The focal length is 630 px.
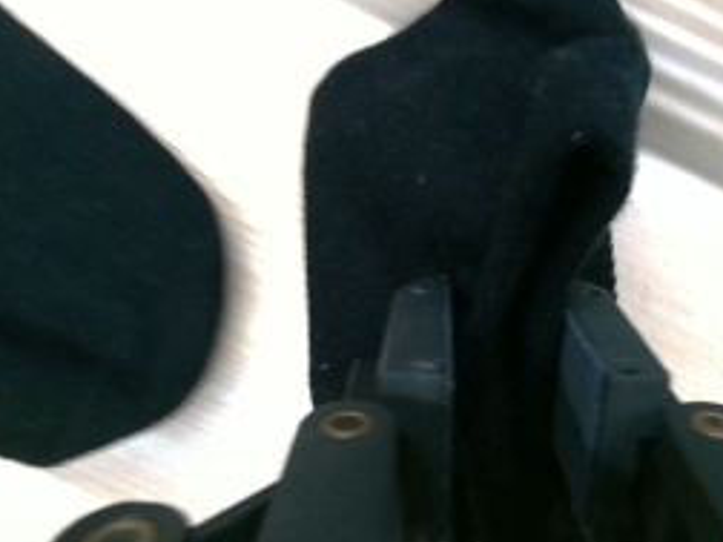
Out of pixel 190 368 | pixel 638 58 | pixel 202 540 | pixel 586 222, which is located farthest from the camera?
pixel 190 368

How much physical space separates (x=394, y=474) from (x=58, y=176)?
101 millimetres

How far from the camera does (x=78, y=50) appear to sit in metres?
0.152

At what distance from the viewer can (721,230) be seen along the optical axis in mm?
130

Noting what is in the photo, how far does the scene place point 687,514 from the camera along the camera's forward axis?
0.056 metres

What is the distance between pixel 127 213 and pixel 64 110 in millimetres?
25

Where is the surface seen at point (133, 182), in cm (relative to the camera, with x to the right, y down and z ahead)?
(-4.5, -1.8, 13.2)

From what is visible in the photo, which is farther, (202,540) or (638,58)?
(638,58)

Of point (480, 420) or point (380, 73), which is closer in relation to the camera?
point (480, 420)

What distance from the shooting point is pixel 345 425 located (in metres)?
0.073

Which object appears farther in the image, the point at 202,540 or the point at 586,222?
the point at 586,222

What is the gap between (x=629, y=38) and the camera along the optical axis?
0.400ft

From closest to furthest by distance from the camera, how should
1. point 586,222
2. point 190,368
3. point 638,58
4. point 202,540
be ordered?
point 202,540 → point 586,222 → point 638,58 → point 190,368

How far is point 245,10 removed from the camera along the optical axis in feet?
0.482

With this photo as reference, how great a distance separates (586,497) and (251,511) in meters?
0.040

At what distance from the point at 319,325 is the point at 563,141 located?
66 mm

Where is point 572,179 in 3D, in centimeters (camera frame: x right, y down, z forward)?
(3.0, -1.3, 8.7)

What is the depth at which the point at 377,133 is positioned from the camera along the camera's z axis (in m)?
0.124

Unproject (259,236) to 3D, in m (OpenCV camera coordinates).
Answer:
(-0.022, -0.008, 0.144)

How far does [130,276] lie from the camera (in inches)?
5.09

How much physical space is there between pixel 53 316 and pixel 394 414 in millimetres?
85

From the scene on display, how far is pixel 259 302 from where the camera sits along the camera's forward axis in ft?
0.471
